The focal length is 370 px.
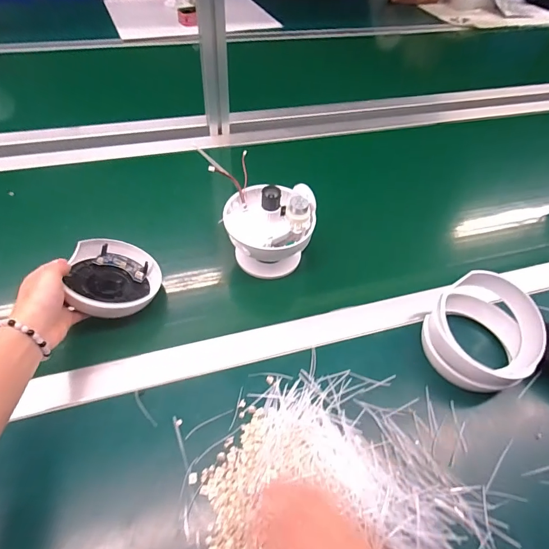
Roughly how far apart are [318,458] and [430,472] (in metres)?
0.113

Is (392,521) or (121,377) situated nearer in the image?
(392,521)

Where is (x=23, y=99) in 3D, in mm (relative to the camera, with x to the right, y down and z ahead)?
(-819, -574, 1205)

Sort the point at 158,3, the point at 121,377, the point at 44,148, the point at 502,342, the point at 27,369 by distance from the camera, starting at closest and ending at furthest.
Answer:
the point at 27,369
the point at 121,377
the point at 502,342
the point at 44,148
the point at 158,3

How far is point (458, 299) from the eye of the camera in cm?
49.9

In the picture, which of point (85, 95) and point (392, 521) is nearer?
point (392, 521)

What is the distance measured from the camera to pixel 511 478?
36.4cm

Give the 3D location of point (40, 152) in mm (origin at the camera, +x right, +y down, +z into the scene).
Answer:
(-418, -218, 658)

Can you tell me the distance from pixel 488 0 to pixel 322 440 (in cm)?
173.6

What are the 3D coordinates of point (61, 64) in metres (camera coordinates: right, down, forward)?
(-0.678, -0.667, 1.172)

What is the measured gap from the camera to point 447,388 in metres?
0.419

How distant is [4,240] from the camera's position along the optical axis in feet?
2.032

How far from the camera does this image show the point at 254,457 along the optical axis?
0.354 metres

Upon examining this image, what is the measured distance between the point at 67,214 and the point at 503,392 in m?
0.748

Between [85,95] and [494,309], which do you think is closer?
[494,309]

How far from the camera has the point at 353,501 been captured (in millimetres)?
334

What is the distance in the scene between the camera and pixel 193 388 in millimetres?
399

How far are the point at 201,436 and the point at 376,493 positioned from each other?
0.569 ft

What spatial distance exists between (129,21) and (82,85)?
0.879ft

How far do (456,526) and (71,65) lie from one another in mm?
1486

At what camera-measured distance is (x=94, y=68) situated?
120.6cm

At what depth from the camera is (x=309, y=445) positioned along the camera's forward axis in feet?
1.191

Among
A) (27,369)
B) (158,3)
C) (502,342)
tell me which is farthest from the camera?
(158,3)
